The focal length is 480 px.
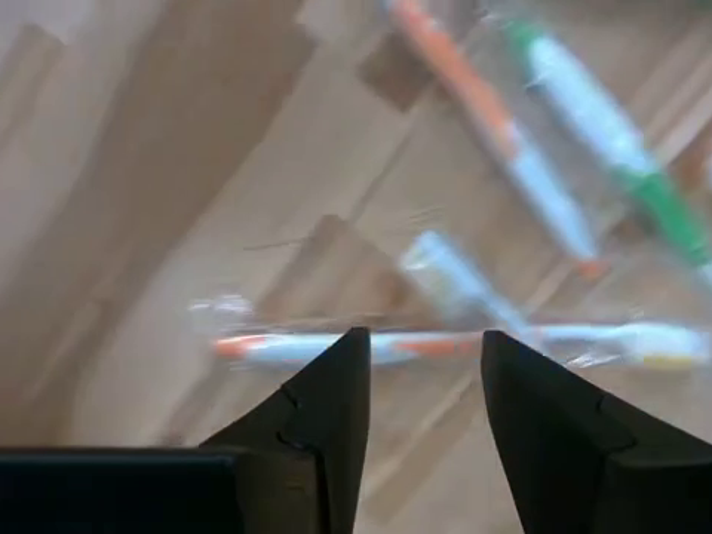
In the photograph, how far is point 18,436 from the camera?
173 mm

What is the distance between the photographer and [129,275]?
0.16 m

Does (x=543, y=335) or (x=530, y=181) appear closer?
(x=530, y=181)

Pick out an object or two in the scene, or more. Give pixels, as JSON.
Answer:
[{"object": "orange-and-white toothbrush", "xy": [304, 349]}]

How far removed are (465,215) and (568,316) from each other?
65 millimetres

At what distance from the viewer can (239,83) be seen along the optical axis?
5.94 inches

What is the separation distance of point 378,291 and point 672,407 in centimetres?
15.8

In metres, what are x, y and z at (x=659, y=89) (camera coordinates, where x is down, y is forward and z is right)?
(-0.065, 0.170, 0.112)

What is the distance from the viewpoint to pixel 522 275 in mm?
184

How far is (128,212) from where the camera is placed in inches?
6.19

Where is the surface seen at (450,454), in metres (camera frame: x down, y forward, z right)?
(0.081, 0.206, 0.041)

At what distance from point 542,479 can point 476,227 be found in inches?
4.58

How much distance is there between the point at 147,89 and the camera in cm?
14.8

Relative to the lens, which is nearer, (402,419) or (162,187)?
(162,187)

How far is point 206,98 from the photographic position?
151mm

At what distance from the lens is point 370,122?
160 millimetres

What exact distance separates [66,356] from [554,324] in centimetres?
18.3
